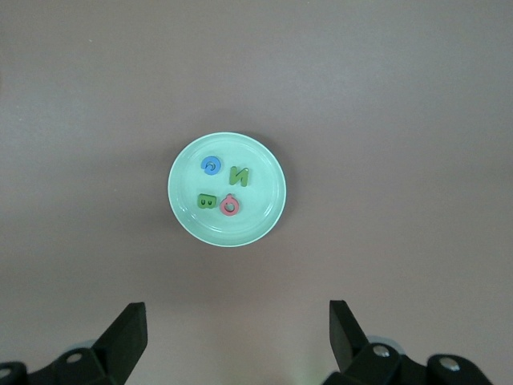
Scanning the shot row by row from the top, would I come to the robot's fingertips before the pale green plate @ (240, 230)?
Nope.
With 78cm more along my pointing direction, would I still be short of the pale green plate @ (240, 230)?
Nope.
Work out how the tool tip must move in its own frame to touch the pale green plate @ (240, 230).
Left 1.7cm, down 5.1cm, forward 38.6cm.
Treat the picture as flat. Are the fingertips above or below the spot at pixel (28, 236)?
Below.
